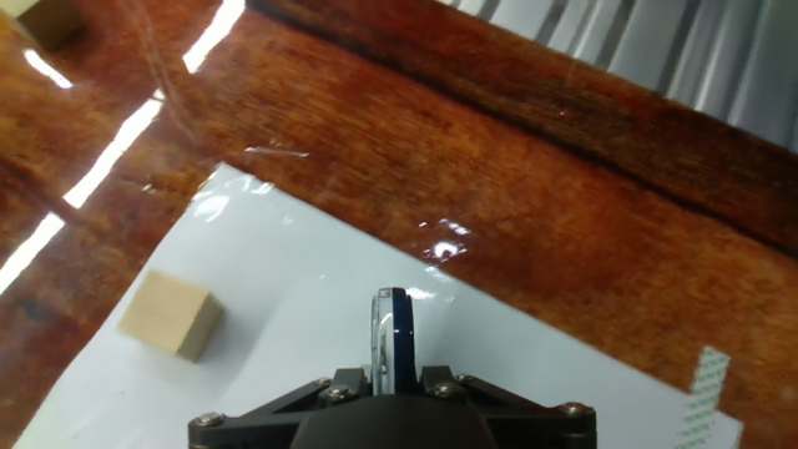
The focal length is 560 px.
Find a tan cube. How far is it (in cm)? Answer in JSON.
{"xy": [172, 313], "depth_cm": 24.9}
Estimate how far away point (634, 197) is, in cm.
31.5
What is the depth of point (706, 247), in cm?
30.5
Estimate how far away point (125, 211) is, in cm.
29.8
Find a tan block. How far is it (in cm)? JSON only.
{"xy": [54, 26], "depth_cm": 32.8}
